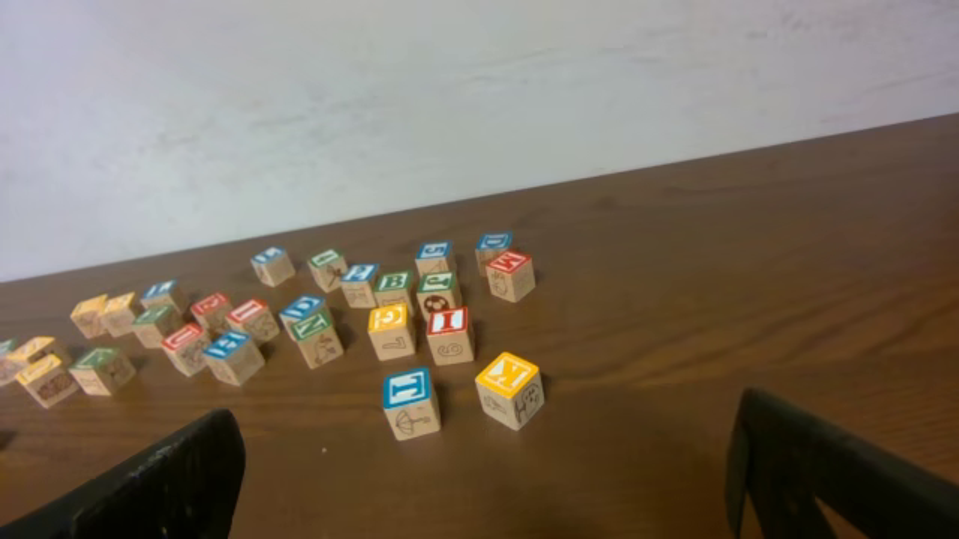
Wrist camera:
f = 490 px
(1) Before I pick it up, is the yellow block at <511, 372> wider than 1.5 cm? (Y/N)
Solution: Y
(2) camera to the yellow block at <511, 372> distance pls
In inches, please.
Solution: 11.9 in.
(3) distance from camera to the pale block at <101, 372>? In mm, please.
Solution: It's roughly 406 mm from the lens.
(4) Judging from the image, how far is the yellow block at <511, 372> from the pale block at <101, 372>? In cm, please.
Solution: ~35.4 cm
